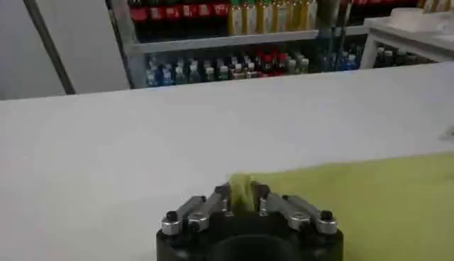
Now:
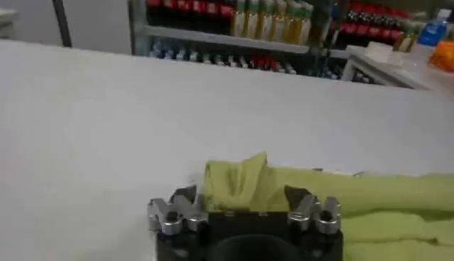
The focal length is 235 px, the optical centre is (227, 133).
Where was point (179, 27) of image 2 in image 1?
[172, 38]
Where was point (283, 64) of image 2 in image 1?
[292, 55]
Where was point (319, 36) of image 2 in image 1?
[329, 15]
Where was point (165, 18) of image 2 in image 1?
[156, 32]
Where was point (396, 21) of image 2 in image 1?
out of view
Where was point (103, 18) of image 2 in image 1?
[94, 44]
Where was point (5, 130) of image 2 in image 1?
out of view
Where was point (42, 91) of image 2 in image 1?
[2, 175]
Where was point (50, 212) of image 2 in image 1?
out of view
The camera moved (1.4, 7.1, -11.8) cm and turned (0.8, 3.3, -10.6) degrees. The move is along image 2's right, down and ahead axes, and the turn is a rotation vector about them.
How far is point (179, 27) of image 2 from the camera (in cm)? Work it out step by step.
Same point in image 1: (172, 38)
Lens distortion: small
Without the rotation = (172, 38) rotated by (-0.8, -3.3, 10.6) degrees = (176, 31)
Disparity in y = 31 − 27 = 4 px, too small to triangulate
Depth ≈ 118.4 cm
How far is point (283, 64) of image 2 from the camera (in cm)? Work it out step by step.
Same point in image 1: (292, 55)
Lens distortion: small
Without the rotation = (292, 55) rotated by (-0.8, -3.3, 10.6) degrees = (290, 72)
Disparity in y = 72 − 64 = 8 px, too small to triangulate
Depth ≈ 146.9 cm
